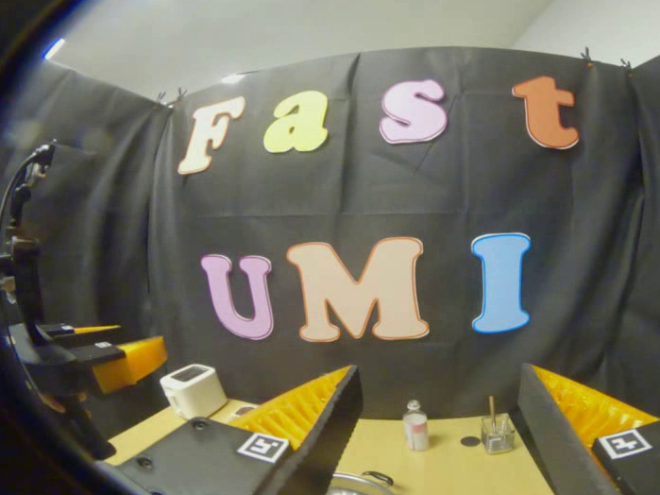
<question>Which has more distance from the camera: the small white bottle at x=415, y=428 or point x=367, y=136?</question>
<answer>Point x=367, y=136.</answer>
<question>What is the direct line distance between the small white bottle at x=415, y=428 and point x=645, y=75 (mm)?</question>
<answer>1491 mm.</answer>
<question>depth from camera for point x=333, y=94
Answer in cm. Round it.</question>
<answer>87 cm.</answer>
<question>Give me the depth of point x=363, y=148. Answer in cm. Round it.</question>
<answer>83 cm.</answer>
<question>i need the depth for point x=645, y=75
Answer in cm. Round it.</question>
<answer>43 cm.</answer>
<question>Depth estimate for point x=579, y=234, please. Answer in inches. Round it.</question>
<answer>25 in.</answer>
